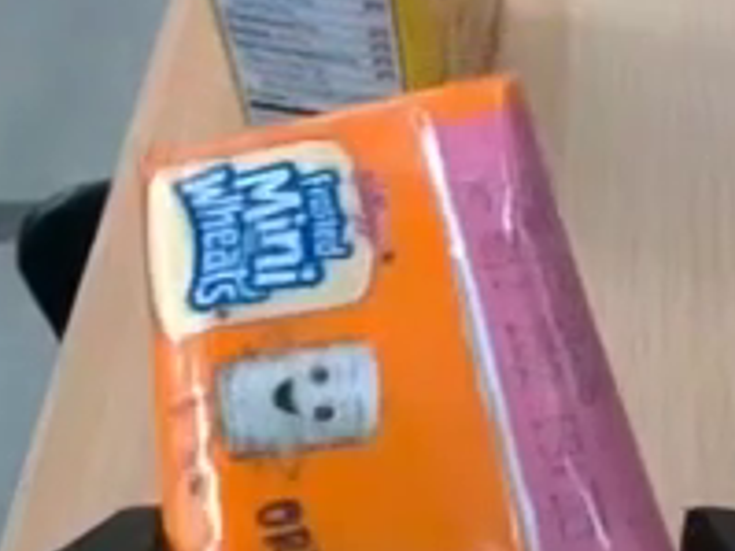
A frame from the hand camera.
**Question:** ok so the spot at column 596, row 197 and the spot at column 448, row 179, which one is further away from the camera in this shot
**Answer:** The spot at column 596, row 197.

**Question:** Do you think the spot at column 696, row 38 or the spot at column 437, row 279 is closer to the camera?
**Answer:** The spot at column 437, row 279.

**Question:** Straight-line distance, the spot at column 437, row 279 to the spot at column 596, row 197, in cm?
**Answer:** About 17 cm.

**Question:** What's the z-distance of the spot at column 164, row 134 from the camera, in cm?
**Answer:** About 30 cm.

